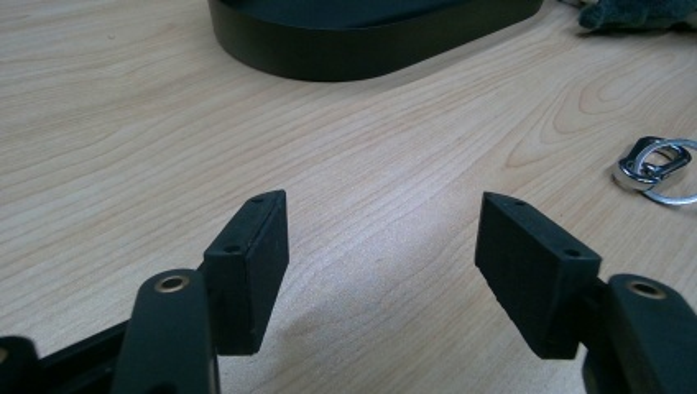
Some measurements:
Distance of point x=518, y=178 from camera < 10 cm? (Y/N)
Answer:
N
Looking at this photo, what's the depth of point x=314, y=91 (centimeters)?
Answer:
About 20 cm
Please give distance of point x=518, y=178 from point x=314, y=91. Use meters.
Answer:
About 0.12 m
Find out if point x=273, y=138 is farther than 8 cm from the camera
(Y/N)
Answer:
Y
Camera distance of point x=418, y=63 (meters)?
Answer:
About 0.23 m
